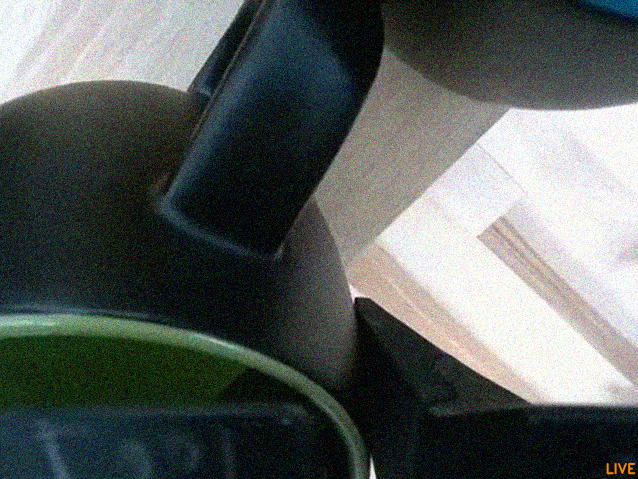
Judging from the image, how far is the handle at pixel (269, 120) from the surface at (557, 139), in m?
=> 0.270 m
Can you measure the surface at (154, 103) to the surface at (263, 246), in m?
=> 0.040 m
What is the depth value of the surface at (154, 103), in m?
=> 0.087 m
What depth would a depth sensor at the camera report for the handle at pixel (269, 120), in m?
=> 0.066 m
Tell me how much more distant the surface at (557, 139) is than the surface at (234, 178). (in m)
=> 0.212 m
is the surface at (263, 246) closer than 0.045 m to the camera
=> No
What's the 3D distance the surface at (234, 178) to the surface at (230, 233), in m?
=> 0.009 m
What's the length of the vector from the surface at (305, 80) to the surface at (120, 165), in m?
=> 0.033 m
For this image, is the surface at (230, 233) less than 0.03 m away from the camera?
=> No
